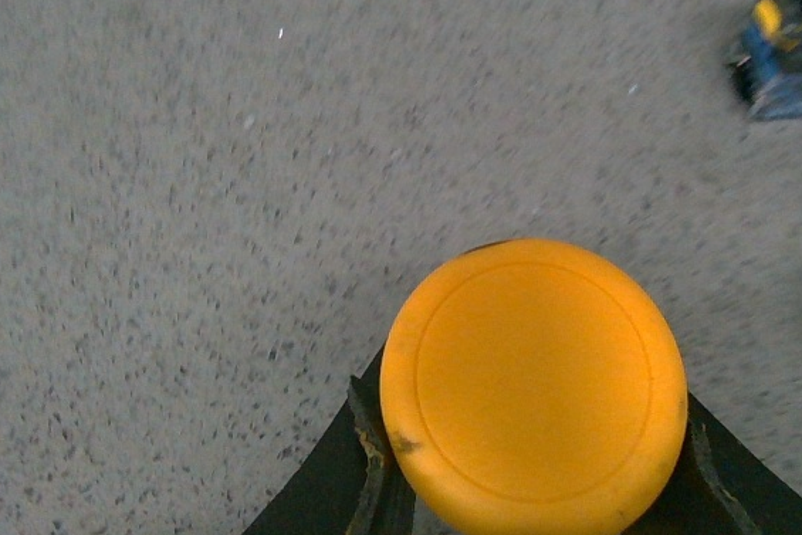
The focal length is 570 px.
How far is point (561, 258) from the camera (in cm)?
7.6
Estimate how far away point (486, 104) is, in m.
0.207
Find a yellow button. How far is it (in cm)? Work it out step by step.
Pixel: (534, 381)
Edges: (381, 392), (686, 392)
Size in the image = 686 - 381 = 305 px
Physical size ≈ 3.8 cm
Depth = focal length · physical size / size in the image = 570 · 3.8 / 305 = 7.1 cm
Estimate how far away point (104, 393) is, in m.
0.165
